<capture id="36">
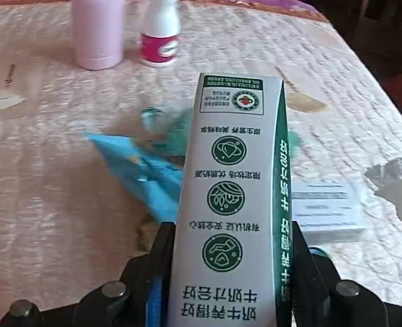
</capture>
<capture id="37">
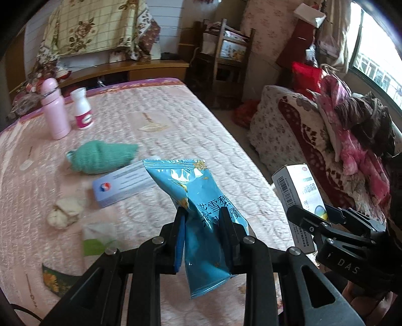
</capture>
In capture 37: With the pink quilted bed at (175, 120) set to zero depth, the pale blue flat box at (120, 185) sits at -6.7 inches.
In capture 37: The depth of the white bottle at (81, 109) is 10.7 inches.
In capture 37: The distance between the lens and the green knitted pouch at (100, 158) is 8.5 inches.
